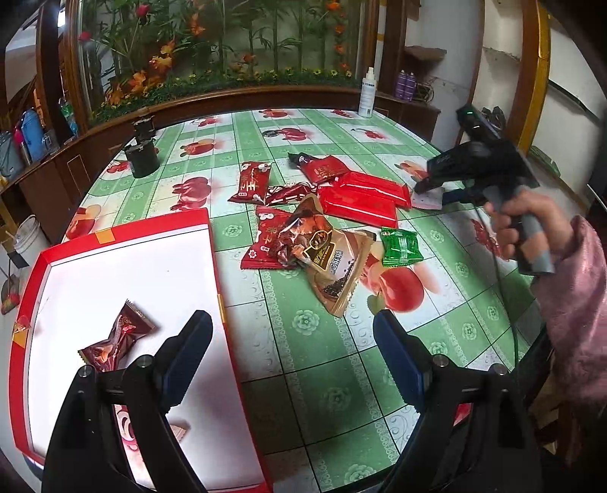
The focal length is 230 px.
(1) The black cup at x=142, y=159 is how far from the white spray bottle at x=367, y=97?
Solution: around 64.1 centimeters
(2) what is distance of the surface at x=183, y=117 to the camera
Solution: around 102.8 centimeters
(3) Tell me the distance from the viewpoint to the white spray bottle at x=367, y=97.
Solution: around 58.8 centimeters
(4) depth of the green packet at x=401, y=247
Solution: around 22.5 centimeters
